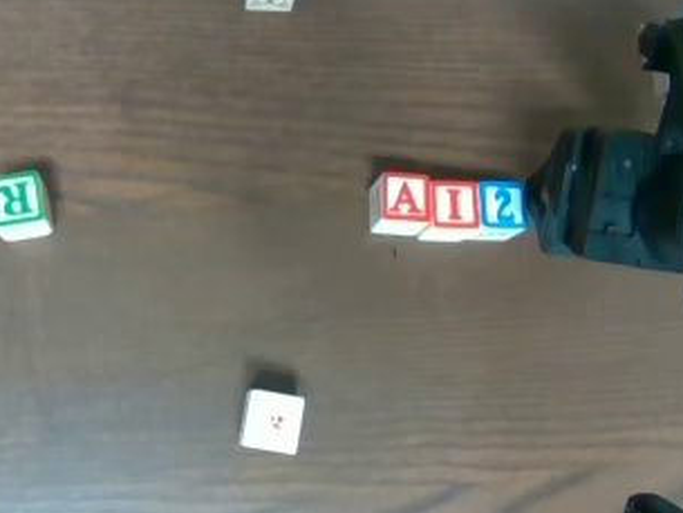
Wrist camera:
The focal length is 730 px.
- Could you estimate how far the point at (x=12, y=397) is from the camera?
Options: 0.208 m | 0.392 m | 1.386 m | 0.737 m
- 0.392 m
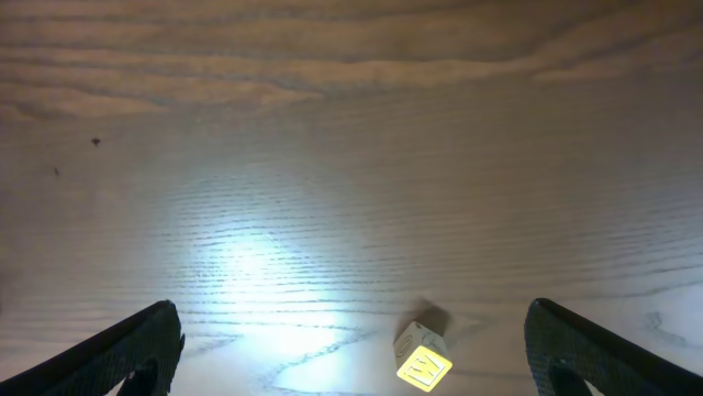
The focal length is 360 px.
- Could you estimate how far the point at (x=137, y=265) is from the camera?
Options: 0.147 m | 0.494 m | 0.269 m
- 0.269 m
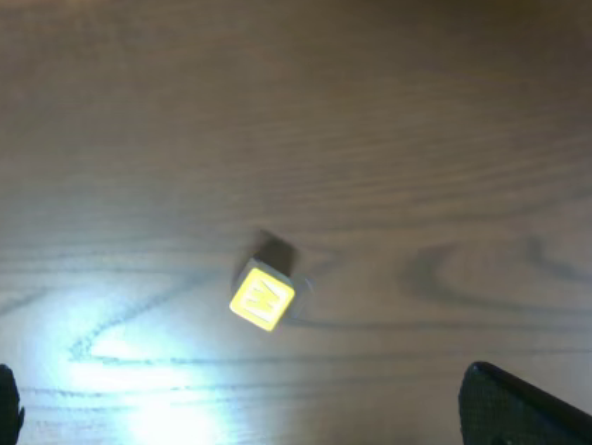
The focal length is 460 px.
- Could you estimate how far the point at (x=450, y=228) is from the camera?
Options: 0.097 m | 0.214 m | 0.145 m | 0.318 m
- 0.318 m
